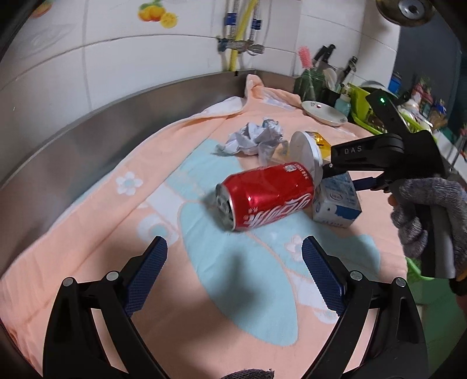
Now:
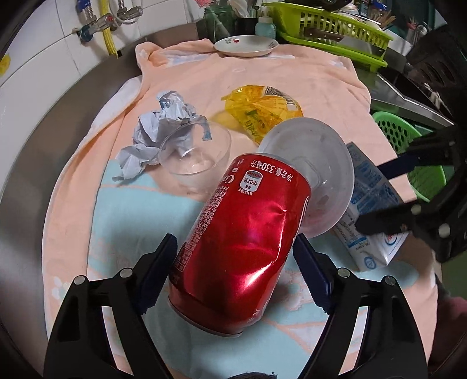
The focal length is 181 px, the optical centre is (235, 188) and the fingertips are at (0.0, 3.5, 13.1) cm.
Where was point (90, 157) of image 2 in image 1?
[196, 127]
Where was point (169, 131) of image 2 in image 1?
[266, 139]
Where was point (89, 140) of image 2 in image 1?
[201, 117]
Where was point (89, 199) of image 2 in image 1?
[186, 148]
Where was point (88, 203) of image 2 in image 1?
[185, 149]
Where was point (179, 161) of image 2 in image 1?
[258, 160]
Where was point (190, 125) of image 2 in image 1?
[278, 142]
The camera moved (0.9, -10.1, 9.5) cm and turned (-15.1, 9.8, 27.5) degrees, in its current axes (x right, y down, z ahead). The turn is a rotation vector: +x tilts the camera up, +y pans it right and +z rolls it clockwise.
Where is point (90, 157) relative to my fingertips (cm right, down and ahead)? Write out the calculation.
In image 1: (196, 127)
Lens distortion: too large to triangulate
Depth by eye: about 20.0 cm
Right of the camera: about -21.4 cm
Down from the camera: about -4.7 cm
Offset = (right, down, depth) - fingertips = (-21.4, -4.7, 20.0) - (0.0, 3.5, 13.1) = (-21.4, -8.2, 6.9) cm
Would the fingertips close on that exact spot? no
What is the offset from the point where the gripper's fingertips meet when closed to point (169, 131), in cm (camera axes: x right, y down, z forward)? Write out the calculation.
In image 1: (266, 139)
Lens distortion: small
Without the rotation = (266, 139) rotated by (15.1, -9.8, -27.5) degrees = (196, 82)
Parallax in y = 82 - 131 = -49 px
Pixels from centre = 82 - 188 = -106 px
Depth = (focal length * move down - pixels from centre * move ahead) / parallax = (181 * (-10.1) - (-106) * 9.5) / (-49) = (-1828.1 - (-1007)) / (-49) = -821.1 / (-49) = 16.8 cm
Right of the camera: about -6.6 cm
Down from the camera: about -5.8 cm
Offset = (right, down, depth) - fingertips = (-6.6, -5.8, 16.8) - (0.0, 3.5, 13.1) = (-6.6, -9.3, 3.7) cm
Would the fingertips close on that exact spot? no
